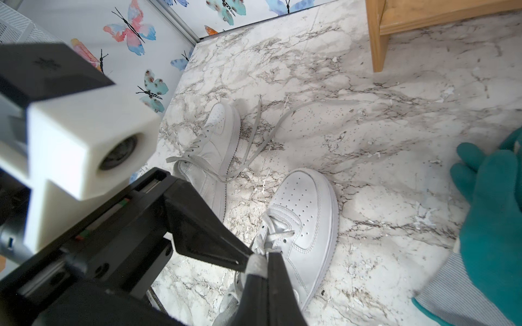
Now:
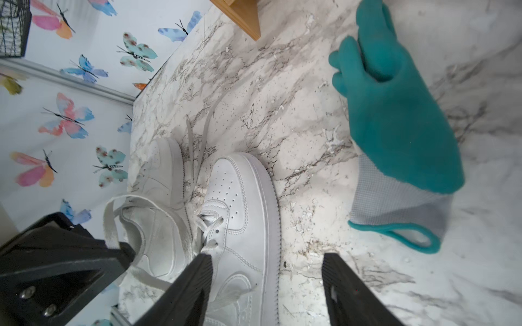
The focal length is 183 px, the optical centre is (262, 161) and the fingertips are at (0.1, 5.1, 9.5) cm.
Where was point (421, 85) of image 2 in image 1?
out of view
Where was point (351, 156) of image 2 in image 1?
[438, 244]
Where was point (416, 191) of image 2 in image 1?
[499, 316]
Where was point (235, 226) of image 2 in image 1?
[302, 245]
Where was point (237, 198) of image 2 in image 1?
[311, 220]
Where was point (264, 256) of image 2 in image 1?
[315, 281]
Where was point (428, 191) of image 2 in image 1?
[512, 323]
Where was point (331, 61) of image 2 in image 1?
[460, 151]
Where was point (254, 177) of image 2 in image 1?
[330, 207]
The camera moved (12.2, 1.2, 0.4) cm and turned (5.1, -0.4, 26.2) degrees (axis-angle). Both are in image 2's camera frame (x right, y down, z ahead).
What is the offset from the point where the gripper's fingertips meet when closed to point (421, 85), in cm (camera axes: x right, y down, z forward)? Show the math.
In image 1: out of view, so can't triangulate
Estimated depth: about 13.1 cm
Right of the camera: about 11.4 cm
Down from the camera: about -5.1 cm
From the fingertips = (right, down, depth) - fingertips = (11.4, -5.1, 13.1) - (0.1, 5.1, 9.5) = (11.3, -10.2, 3.6) cm
Would closing now pinch that exact spot? no
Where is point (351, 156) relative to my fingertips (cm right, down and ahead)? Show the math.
In image 1: (438, 244)
Lens distortion: small
Corrected for the turn = (438, 244) rotated by (-5.1, 0.4, -26.2) degrees = (468, 173)
Parallax in x = 468 - 351 = 117 px
Pixels from centre = 468 - 262 = 206 px
Depth = (focal length * move right - pixels from centre * move ahead) / parallax = (183 * 12.2 - 206 * 0.4) / 117 = (2232.6 - 82.4) / 117 = 2150.2 / 117 = 18.4 cm
Right of the camera = (x - centre x) * depth / focal length = (351 - 262) * 18.4 / 183 = 8.9 cm
Down from the camera = (y - centre y) * depth / focal length = (156 - 161) * 18.4 / 183 = -0.5 cm
From the fingertips = (right, down, depth) - fingertips = (8.9, -0.5, 18.4) - (0.1, 5.1, 9.5) = (8.8, -5.6, 8.9) cm
Would closing now pinch that exact spot? no
